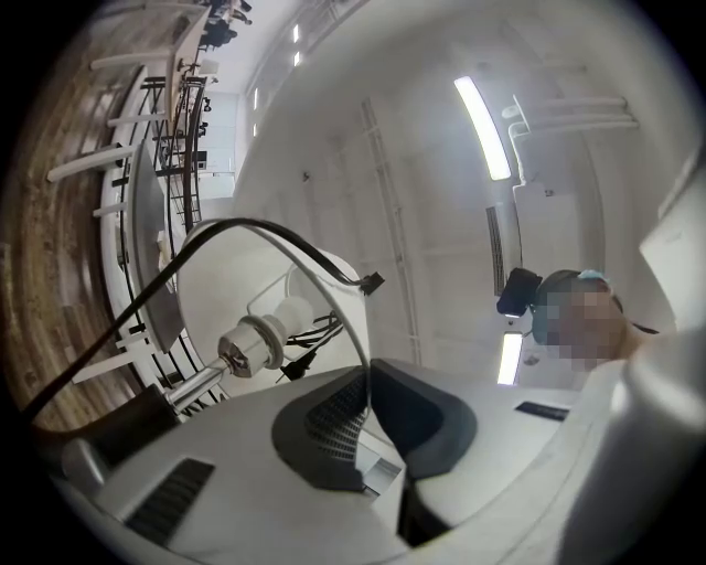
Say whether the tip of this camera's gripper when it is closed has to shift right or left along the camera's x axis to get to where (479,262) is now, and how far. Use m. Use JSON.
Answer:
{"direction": "right", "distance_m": 1.497}

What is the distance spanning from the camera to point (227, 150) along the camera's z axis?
4662 mm

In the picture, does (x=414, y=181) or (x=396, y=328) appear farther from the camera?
(x=396, y=328)

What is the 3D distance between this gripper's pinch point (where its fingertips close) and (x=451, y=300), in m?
2.433

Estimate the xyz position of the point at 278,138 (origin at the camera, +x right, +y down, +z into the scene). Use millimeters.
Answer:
(-1942, -3466, 3107)

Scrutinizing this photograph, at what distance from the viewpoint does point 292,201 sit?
12.583 ft

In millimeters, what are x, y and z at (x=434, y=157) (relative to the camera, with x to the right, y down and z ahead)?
(987, -1598, 1763)

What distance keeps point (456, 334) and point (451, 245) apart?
131.7 centimetres

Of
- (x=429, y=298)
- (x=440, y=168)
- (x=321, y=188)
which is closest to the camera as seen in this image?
(x=440, y=168)

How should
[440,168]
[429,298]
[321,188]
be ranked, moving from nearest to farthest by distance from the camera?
[440,168] < [429,298] < [321,188]

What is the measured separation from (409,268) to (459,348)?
1459 millimetres

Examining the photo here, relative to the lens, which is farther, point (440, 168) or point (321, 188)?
point (321, 188)

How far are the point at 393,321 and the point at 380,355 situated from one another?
1001 mm

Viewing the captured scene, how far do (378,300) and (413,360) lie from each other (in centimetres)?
129.6

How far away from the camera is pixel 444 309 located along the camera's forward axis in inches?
88.79

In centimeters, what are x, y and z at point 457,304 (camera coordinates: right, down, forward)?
(138.2, 33.6, 210.9)

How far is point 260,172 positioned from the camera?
410.9 cm

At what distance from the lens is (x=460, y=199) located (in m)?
1.736

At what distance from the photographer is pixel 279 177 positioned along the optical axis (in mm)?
3777

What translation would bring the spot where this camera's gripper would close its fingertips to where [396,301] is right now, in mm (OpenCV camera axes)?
(648, 319, 2661)

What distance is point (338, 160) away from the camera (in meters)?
2.707

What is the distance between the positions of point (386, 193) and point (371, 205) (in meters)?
0.342

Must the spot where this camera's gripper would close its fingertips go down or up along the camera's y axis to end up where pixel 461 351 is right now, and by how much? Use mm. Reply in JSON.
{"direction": "down", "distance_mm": 1050}

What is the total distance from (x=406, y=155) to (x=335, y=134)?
5.126 ft

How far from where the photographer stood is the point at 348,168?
263.3cm

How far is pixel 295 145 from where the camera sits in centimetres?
303.7

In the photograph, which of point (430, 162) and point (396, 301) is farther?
point (396, 301)
